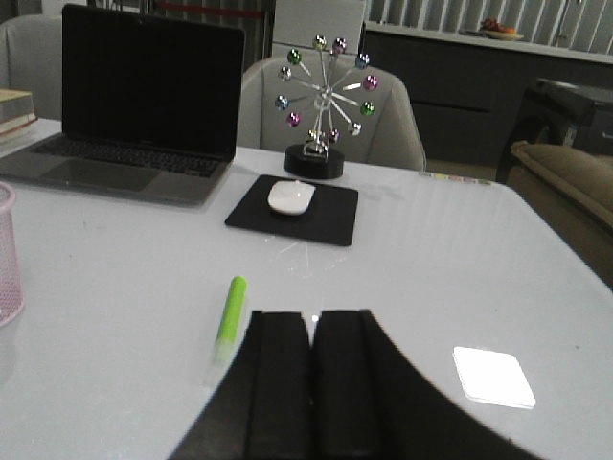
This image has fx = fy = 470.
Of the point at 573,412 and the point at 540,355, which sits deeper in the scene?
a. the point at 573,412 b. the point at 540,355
b
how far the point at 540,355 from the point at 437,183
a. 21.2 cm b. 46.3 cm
b
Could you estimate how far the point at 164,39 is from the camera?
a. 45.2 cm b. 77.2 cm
b
